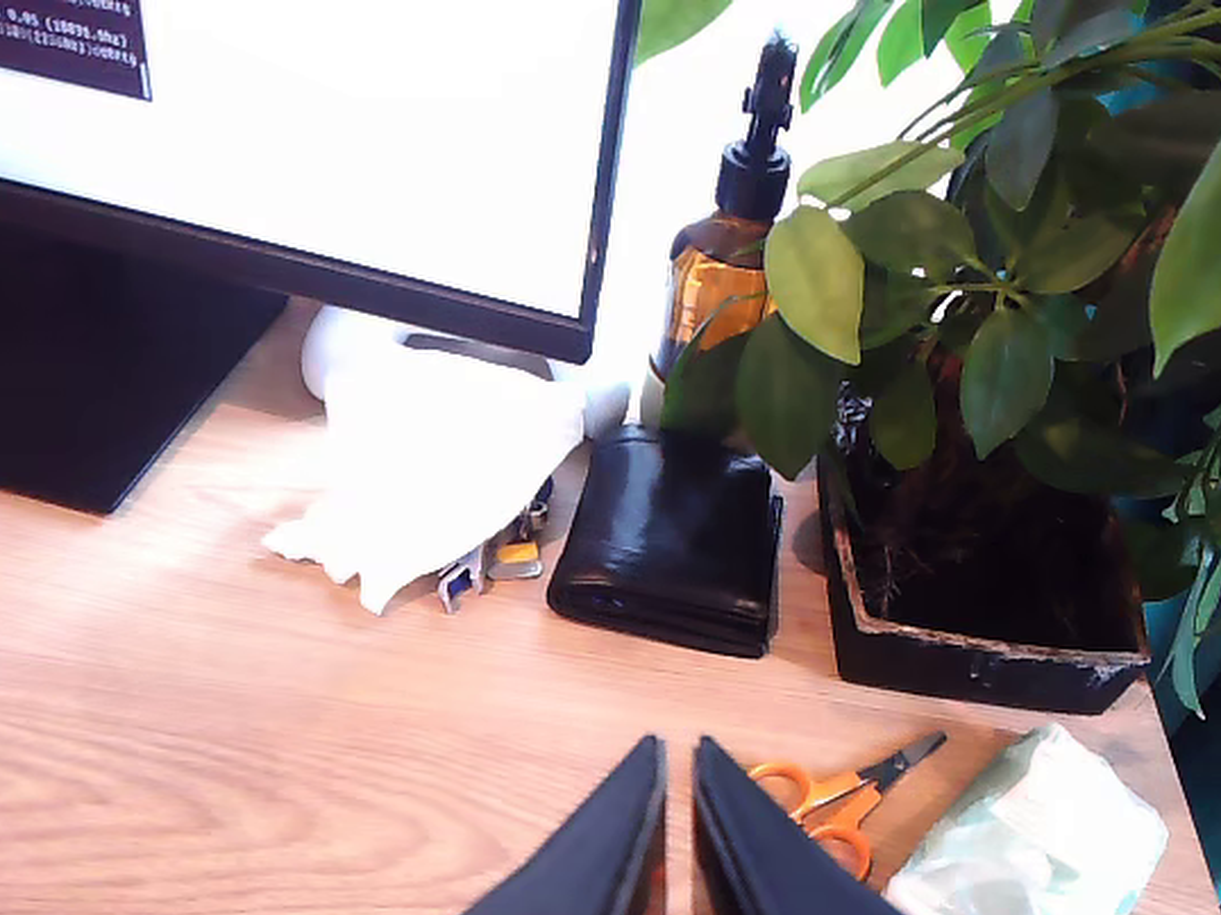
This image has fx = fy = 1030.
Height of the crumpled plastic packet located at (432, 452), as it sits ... 6.7 cm
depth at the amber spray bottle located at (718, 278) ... 45.5 cm
